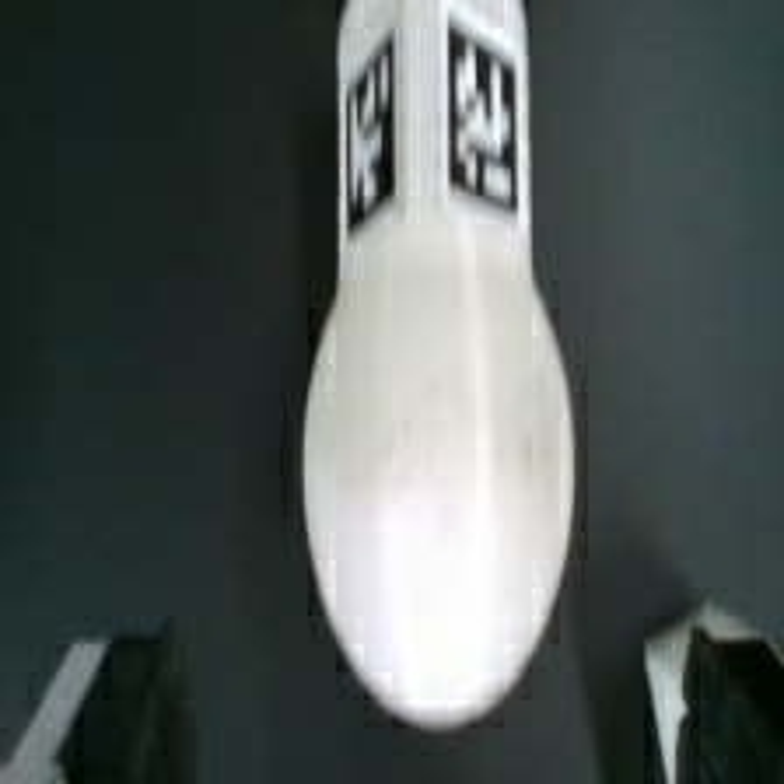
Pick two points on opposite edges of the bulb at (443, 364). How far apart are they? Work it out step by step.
Real size ≈ 5.3 cm
Endpoints: (316, 364), (561, 364)
Size in pixels = 561 - 316 = 245 px
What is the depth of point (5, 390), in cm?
15.4
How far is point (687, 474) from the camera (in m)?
0.163
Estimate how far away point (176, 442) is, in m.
0.156
